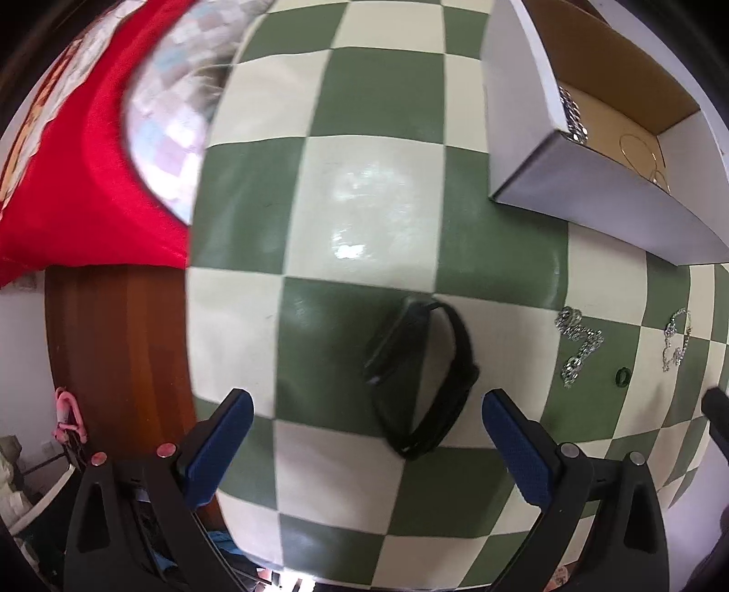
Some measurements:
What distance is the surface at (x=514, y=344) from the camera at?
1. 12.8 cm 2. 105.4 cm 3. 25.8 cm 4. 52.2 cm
1. 12.8 cm
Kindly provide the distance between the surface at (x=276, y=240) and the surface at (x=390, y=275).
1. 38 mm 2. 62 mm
2. 62 mm
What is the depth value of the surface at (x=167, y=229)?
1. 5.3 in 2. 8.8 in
2. 8.8 in
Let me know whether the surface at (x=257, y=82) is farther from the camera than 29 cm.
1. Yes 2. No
2. No
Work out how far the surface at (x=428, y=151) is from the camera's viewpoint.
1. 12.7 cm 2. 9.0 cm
1. 12.7 cm
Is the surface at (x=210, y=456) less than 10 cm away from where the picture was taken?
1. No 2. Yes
2. Yes
